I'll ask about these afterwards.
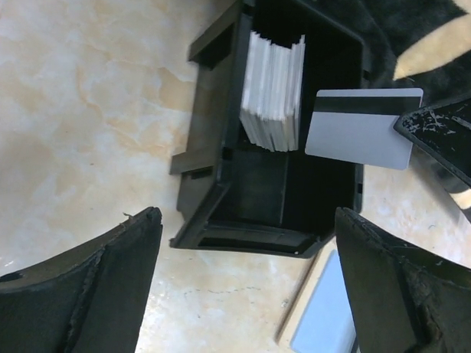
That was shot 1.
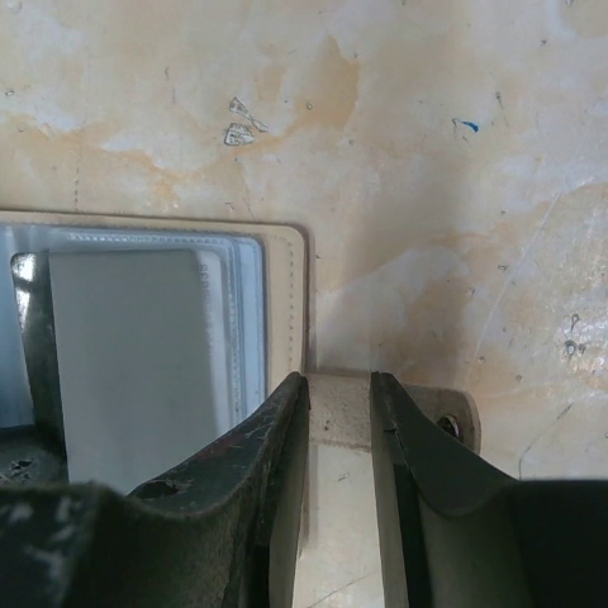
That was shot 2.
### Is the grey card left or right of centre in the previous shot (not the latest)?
right

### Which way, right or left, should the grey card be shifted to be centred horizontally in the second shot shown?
right

